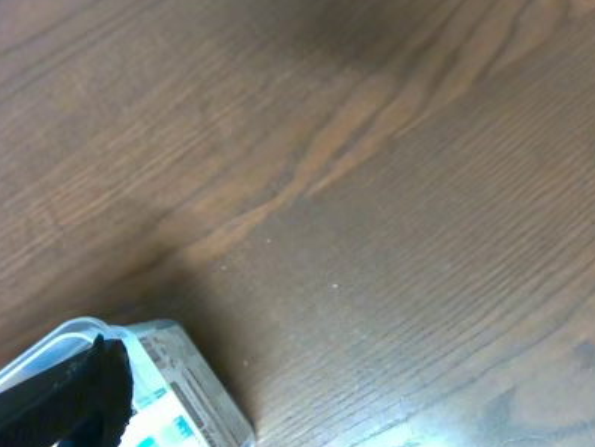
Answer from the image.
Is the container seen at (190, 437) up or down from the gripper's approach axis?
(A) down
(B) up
A
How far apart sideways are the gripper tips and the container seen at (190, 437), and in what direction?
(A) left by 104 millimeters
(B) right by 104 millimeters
A
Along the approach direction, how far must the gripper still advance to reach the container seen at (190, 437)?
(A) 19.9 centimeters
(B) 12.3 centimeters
B
